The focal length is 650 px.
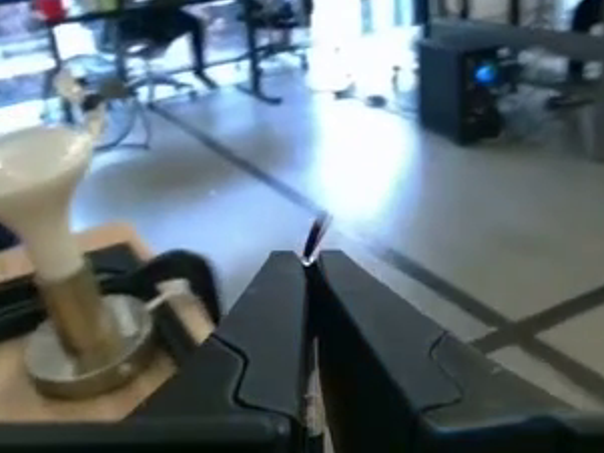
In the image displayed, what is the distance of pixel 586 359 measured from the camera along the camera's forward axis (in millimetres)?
1784

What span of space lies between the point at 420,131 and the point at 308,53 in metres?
1.747

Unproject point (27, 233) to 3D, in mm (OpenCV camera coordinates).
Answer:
(-181, 5, 418)

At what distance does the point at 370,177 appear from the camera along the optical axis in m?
3.035

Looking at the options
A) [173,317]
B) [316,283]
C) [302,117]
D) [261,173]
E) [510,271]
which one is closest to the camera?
[316,283]

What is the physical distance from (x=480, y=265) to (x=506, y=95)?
61.18 inches

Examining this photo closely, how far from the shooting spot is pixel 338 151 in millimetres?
3379

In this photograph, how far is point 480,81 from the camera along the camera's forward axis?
3.263 m

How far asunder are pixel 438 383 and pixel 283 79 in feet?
16.393

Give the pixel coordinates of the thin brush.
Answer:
[316, 237]

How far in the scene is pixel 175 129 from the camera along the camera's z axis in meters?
3.996

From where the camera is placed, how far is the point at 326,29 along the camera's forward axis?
16.488 feet

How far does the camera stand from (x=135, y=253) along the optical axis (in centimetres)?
61.9

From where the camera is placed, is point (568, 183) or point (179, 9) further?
point (179, 9)

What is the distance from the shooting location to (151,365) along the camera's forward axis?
0.482m

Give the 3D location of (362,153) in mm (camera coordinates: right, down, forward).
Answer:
(297, -375, 3317)

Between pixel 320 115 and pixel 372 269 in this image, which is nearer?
pixel 372 269

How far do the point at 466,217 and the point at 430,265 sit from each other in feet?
1.338

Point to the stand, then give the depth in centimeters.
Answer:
(51, 209), 41.2 centimeters
